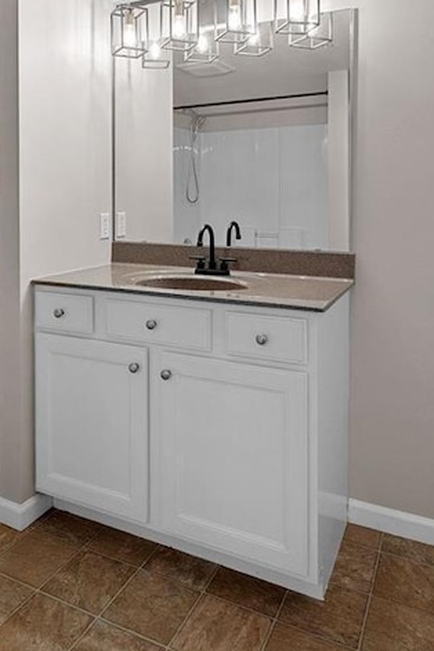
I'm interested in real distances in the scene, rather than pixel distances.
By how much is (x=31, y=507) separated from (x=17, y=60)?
5.79 ft

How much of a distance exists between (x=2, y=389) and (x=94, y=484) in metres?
0.53

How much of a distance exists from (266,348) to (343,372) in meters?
0.53

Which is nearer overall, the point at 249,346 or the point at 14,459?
the point at 249,346

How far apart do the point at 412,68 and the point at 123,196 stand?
4.58ft

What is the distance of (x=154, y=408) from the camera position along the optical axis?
2187 millimetres

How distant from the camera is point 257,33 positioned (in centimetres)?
226

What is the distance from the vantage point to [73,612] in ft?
6.69

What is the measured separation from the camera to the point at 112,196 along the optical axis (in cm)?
272

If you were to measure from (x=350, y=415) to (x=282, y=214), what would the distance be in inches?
33.3

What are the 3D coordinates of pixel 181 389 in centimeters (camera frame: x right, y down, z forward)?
(-13, 20, 212)

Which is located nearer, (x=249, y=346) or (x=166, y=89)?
(x=249, y=346)

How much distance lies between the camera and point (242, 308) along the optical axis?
195 cm

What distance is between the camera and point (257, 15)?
225 centimetres

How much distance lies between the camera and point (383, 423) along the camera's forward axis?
246cm

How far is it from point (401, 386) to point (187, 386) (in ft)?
2.82

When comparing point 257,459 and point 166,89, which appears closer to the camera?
point 257,459

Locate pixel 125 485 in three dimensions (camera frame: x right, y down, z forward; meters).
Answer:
(-0.34, 0.56, 2.30)

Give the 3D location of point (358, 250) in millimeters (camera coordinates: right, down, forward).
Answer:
(563, -315, 2360)

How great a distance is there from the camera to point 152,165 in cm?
267

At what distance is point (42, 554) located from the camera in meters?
2.32
